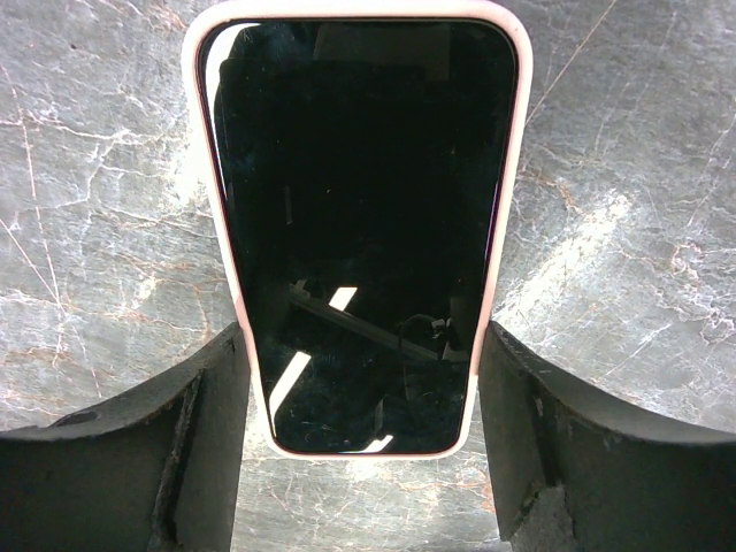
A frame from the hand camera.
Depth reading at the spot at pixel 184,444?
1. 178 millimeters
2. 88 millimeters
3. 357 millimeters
2
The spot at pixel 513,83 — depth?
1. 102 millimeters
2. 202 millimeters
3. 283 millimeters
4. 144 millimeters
1
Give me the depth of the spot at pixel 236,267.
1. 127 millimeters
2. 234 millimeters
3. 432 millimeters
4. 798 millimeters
1
